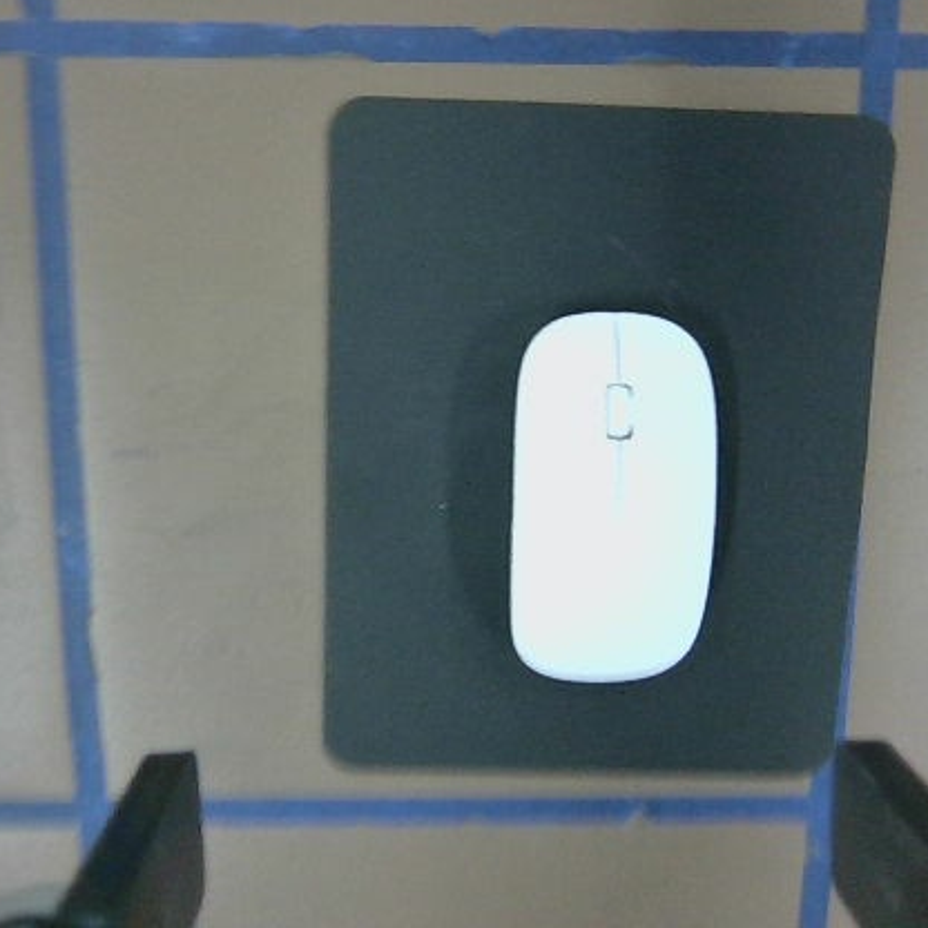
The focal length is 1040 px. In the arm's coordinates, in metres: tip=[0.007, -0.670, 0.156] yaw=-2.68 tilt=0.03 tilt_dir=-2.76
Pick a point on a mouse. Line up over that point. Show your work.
Mouse: pixel (614, 420)
Spot straight below the gripper: (459, 523)
Error right in the picture ≈ 0.042 m
Error up in the picture ≈ 0.035 m
Picture right, in the arm's axes = (cos(yaw), sin(yaw)) = (cos(-2.68), sin(-2.68)) = (-0.895, -0.445)
Picture up, in the arm's axes = (-sin(yaw), cos(yaw)) = (0.445, -0.895)
Move = error right × picture right + error up × picture up = 0.042 × (-0.895, -0.445) + 0.035 × (0.445, -0.895) = (-0.022, -0.050) m
New position = tip + move = (0.007, -0.670) + (-0.022, -0.050) = (-0.015, -0.720) m
Length of the move = √((-0.022)² + (-0.050)²) = 0.055 m
Lined up already (within 0.02 m)? 0.055 ≥ 0.02, so no
